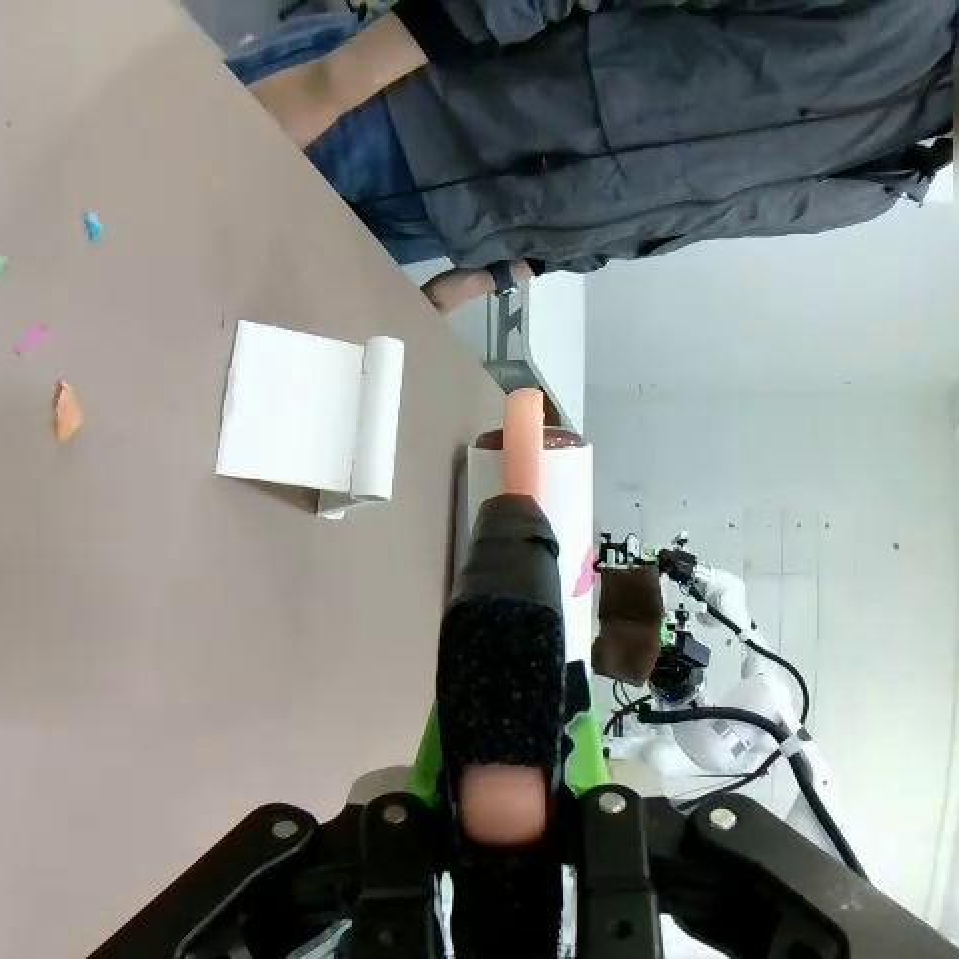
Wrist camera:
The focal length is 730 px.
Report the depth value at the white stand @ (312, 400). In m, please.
0.462 meters
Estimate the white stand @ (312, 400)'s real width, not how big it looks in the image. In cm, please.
11.3 centimeters
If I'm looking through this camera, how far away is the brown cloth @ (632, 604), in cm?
90.1 centimeters
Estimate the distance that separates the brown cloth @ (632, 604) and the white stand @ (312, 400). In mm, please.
580 millimeters
